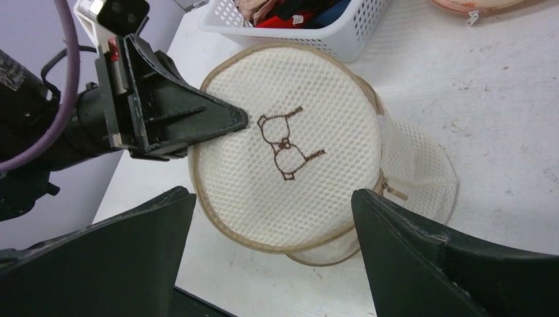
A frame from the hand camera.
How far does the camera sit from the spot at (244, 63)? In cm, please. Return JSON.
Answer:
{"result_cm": 23.0}
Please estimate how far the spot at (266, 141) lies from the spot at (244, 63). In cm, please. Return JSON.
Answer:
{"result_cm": 6.5}
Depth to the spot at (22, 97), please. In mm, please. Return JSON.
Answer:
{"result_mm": 218}
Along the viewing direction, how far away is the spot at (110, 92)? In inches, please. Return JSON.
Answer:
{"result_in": 8.7}
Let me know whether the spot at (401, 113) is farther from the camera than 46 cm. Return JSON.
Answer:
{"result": false}
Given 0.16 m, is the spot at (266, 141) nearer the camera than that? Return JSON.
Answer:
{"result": false}
